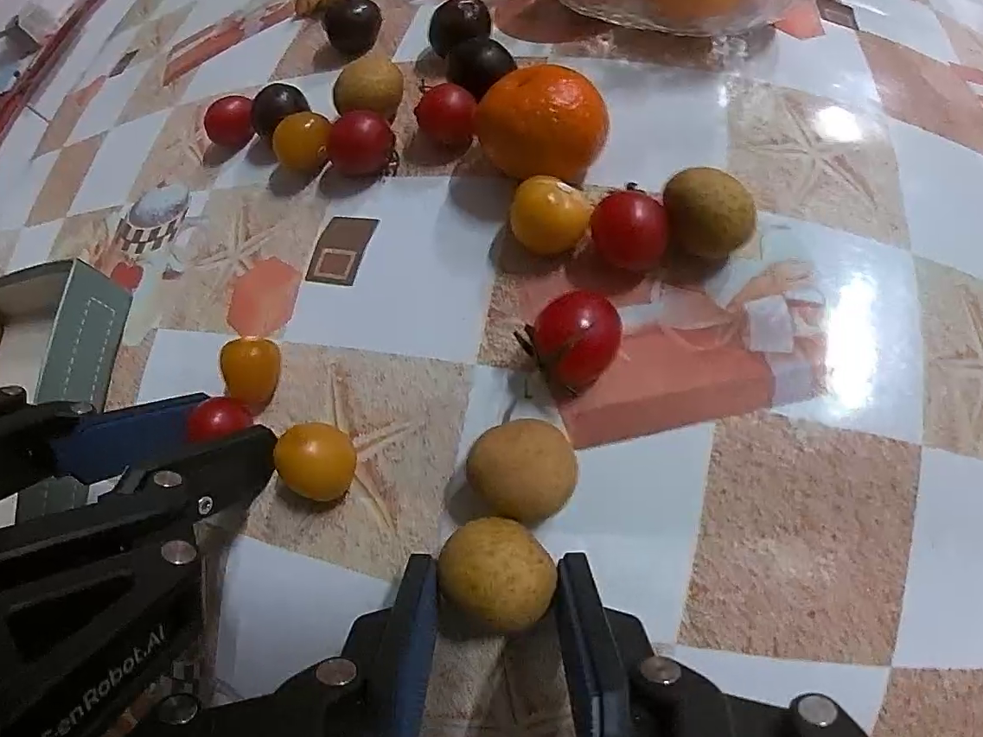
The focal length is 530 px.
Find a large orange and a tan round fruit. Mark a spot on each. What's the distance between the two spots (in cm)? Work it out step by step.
Large orange: at (543, 118), depth ~ 12.5 cm
Tan round fruit: at (495, 571), depth ~ 11.0 cm
Offset in the image plane ~ 11.5 cm
Depth offset = 12.5 - 11.0 = 1.5 cm
Distance = sqrt(offset in the image plane**2 + depth offset**2) = sqrt(11.5**2 + 1.5**2) = 11.6 cm
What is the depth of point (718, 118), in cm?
14.7
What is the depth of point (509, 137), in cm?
13.1
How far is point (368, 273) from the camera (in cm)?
15.9
